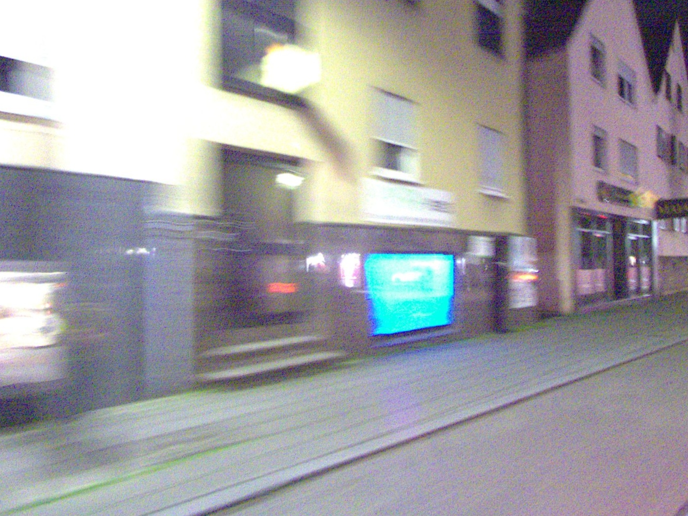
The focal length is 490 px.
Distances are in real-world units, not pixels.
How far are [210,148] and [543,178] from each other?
11.4 metres

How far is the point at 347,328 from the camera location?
711cm

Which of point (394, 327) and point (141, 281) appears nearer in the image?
point (141, 281)

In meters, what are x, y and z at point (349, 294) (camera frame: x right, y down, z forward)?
(0.08, 0.51, 7.18)

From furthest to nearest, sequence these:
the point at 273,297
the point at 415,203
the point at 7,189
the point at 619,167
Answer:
1. the point at 619,167
2. the point at 415,203
3. the point at 273,297
4. the point at 7,189

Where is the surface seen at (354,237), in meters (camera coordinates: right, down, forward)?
(0.16, -0.30, 7.30)

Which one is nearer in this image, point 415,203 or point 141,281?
point 141,281

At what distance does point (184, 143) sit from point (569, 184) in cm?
1182

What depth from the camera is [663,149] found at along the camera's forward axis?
20.5 m

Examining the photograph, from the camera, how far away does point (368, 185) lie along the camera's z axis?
25.4 feet

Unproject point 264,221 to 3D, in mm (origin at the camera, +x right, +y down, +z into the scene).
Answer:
(-1326, -581, 8017)

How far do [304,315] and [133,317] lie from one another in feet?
8.34

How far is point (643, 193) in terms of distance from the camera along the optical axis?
709 inches

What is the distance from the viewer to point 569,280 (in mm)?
14046

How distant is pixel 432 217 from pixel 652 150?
15.1 metres

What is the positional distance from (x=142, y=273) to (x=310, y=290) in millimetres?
2537

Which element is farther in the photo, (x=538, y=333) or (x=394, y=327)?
(x=538, y=333)

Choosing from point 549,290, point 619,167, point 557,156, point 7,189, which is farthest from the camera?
point 619,167

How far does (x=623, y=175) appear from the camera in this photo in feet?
54.9

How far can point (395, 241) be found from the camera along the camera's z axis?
799 centimetres

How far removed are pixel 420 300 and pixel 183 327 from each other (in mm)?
4872

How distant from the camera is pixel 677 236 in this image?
22.0 meters

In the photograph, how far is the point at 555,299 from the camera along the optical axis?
14331mm
